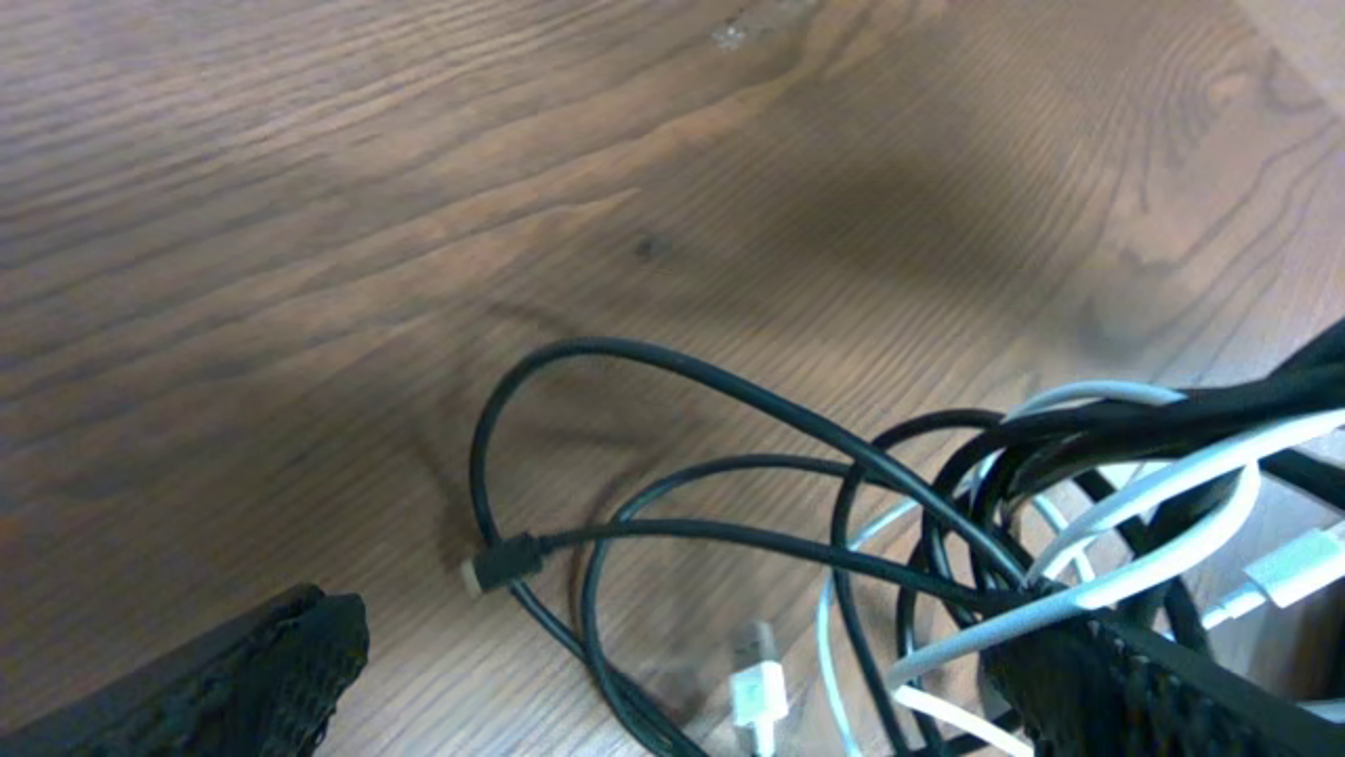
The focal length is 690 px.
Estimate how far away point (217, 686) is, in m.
0.069
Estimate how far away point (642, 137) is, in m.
0.295
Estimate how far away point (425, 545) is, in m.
0.205
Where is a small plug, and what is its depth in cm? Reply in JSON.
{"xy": [507, 564], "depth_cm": 20.5}
